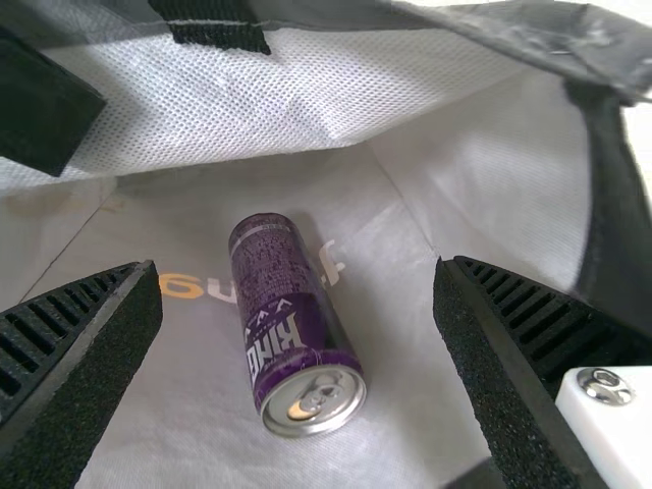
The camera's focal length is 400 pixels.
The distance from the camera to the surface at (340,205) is 0.379m.
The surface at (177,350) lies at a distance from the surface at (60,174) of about 0.199m.
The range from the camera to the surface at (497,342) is 0.078m.
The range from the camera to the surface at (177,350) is 0.271m.
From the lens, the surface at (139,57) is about 0.106m away.
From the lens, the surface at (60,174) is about 0.097m away.
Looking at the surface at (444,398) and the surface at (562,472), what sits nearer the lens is the surface at (562,472).
